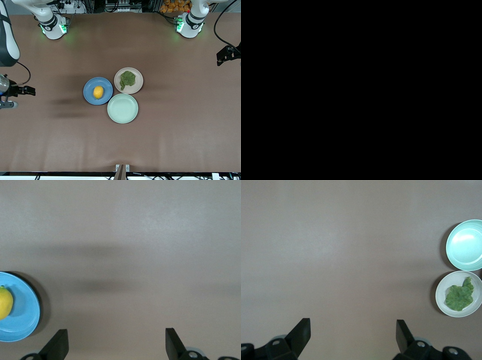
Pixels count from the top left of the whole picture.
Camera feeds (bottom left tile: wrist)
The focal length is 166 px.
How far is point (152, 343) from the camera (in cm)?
46.6
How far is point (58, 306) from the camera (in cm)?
45.3
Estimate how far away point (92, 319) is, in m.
0.458
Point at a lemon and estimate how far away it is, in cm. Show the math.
Pixel: (0, 303)
Opposite edges: (2, 285), (2, 319)
Apparent size = 319 − 285 = 34 px
True size ≈ 8.4 cm
Distance = focal length × true size ÷ apparent size = 166 × 8.4 ÷ 34 = 41.0 cm
